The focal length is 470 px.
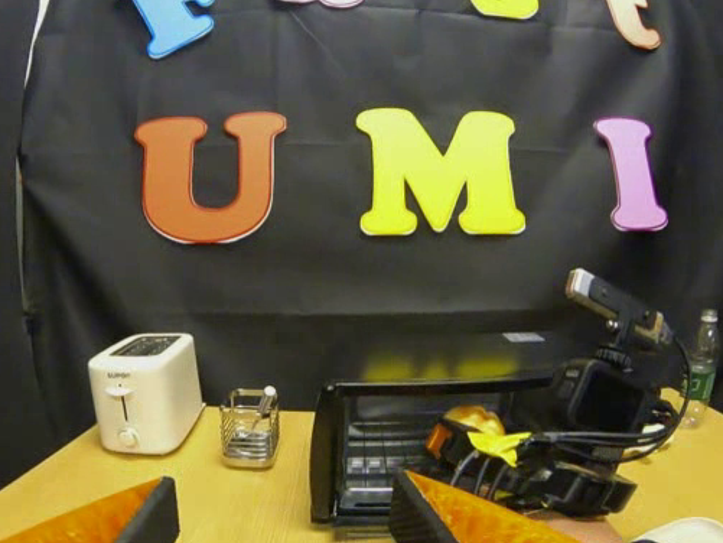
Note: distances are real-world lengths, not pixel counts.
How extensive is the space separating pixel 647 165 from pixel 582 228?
25.2cm

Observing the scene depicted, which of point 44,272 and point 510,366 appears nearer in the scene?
point 510,366

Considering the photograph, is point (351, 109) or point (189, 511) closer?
point (189, 511)

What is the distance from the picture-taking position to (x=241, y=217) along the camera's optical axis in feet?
2.656

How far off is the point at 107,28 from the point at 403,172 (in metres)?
0.740

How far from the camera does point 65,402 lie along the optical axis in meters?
0.777

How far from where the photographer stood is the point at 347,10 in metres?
0.826

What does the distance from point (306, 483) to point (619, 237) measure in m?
0.783

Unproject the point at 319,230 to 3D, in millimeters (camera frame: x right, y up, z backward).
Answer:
(-74, 84, -820)

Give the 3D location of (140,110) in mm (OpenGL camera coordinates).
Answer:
(-426, 371, -788)

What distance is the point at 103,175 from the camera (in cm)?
77.0

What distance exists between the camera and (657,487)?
0.407 meters

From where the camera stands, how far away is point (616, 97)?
869mm

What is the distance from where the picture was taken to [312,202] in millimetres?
820

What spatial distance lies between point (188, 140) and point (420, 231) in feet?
1.568

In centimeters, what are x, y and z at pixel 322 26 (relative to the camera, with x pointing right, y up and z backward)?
(-6.0, 57.0, -82.2)

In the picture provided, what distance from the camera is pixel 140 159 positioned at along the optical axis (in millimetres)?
794

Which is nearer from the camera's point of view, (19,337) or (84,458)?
(84,458)

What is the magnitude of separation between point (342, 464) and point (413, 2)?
0.982 metres

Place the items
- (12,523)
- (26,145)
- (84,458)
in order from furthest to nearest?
(26,145) > (84,458) > (12,523)

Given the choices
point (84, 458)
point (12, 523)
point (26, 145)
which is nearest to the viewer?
point (12, 523)

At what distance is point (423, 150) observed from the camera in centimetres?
83.9

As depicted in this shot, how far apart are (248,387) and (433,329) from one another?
14.10 inches
